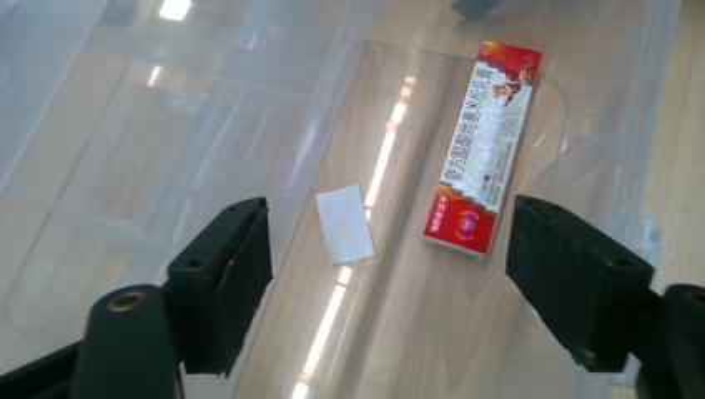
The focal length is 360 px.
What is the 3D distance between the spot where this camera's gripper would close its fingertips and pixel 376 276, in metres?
0.137

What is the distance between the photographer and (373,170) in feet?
0.860

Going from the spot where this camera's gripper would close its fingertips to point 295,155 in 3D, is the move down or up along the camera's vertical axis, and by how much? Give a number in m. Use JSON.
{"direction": "up", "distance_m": 0.041}

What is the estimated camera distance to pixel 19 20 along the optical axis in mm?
368

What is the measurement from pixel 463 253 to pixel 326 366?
0.379 ft

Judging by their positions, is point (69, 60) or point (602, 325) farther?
point (69, 60)

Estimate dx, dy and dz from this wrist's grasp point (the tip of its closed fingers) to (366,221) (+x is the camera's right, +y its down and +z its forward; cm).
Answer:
(0.0, 0.8, 13.8)

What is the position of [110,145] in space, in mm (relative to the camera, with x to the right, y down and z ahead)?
(-209, -47, 309)

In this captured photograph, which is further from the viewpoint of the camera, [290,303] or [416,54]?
[416,54]

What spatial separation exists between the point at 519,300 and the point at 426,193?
9.0 cm

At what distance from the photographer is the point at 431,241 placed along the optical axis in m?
0.243

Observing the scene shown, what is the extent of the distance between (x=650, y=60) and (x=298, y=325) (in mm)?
304

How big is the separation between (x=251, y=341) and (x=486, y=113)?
21.8cm

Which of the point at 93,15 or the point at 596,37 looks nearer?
the point at 596,37

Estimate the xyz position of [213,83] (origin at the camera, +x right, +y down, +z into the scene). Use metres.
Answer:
(-0.119, -0.099, 0.308)

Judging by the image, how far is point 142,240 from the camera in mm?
280

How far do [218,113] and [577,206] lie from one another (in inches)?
10.88

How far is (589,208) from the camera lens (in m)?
0.232

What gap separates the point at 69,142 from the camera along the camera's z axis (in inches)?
12.51

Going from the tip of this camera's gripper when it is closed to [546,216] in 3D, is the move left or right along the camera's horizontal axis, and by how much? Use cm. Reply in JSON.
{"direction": "right", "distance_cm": 3.8}

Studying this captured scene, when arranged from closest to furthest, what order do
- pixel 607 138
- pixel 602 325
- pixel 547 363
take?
pixel 602 325, pixel 547 363, pixel 607 138

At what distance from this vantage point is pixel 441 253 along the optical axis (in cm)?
24.0

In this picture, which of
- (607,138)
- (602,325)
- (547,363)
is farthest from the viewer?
(607,138)

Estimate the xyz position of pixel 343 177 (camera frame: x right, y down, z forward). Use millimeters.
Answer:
(-7, -17, 265)

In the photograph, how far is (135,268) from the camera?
10.83 inches

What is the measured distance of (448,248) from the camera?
0.240 metres
